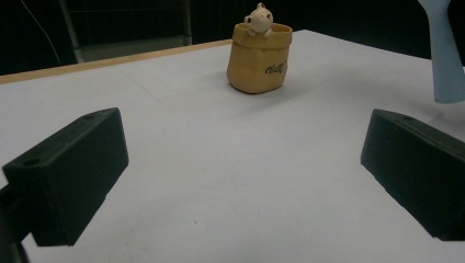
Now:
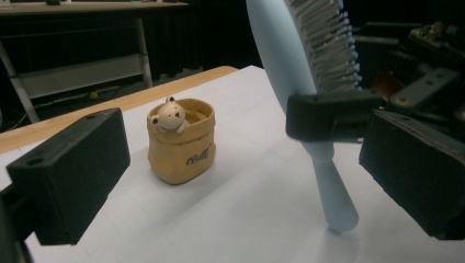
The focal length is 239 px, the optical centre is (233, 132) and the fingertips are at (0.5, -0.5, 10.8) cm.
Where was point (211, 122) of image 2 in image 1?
[289, 37]
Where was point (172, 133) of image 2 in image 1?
[260, 36]
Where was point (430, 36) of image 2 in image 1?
out of view
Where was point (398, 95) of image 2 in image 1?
out of view
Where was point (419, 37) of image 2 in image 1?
out of view
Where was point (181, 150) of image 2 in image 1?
[264, 57]
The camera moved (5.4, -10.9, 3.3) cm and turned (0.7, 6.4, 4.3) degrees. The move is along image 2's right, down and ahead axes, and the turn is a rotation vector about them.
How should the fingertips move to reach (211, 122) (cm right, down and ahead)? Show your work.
Match in image 1: (289, 37)
Lens distortion: small
With the camera's turn undone = (289, 37) rotated by (-0.7, -6.4, -4.3) degrees = (254, 39)
Parallax in y = 39 - 122 = -83 px
Pixels from centre = 39 - 132 = -93 px
Depth = (focal length * move down - pixels from centre * move ahead) / parallax = (239 * (-10.9) - (-93) * 3.3) / (-83) = (-2605.1 - (-306.9)) / (-83) = -2298.2 / (-83) = 27.7 cm
Right of the camera = (x - centre x) * depth / focal length = (211 - 233) * 27.7 / 239 = -2.5 cm
Down from the camera = (y - centre y) * depth / focal length = (122 - 132) * 27.7 / 239 = -1.2 cm
Offset = (right, down, depth) - fingertips = (-2.5, -1.2, 27.7) - (0.5, -0.5, 10.8) = (-3.0, -0.7, 16.9) cm
Would the fingertips close on that exact spot? no
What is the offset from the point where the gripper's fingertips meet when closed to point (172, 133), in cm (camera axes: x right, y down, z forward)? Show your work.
Match in image 1: (260, 36)
Lens distortion: small
With the camera's turn undone = (260, 36) rotated by (-0.7, -6.4, -4.3) degrees = (226, 39)
Parallax in y = 39 - 133 = -94 px
Pixels from centre = 39 - 132 = -93 px
Depth = (focal length * move down - pixels from centre * move ahead) / parallax = (239 * (-10.9) - (-93) * 3.3) / (-94) = (-2605.1 - (-306.9)) / (-94) = -2298.2 / (-94) = 24.4 cm
Right of the camera = (x - centre x) * depth / focal length = (172 - 233) * 24.4 / 239 = -6.2 cm
Down from the camera = (y - centre y) * depth / focal length = (133 - 132) * 24.4 / 239 = 0.1 cm
Offset = (right, down, depth) - fingertips = (-6.2, 0.1, 24.4) - (0.5, -0.5, 10.8) = (-6.7, 0.6, 13.6) cm
Would the fingertips close on that exact spot? no
